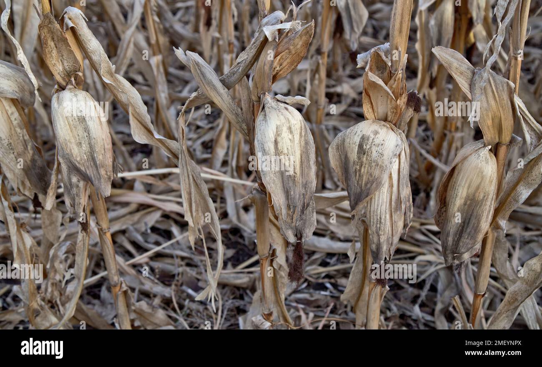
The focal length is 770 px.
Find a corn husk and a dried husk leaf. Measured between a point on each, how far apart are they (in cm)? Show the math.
Corn husk: at (302, 171), depth ≈ 108.4 cm
Dried husk leaf: at (199, 213), depth ≈ 120.6 cm
Difference across the image ≈ 16.8 cm
Depth difference = 120.6 - 108.4 = 12.2 cm
Straight-line distance = √(difference across the image² + depth difference²) = √(16.8² + 12.2²) = 20.8 cm
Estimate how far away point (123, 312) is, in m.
1.363
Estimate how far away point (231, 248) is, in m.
1.796
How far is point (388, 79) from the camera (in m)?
1.078
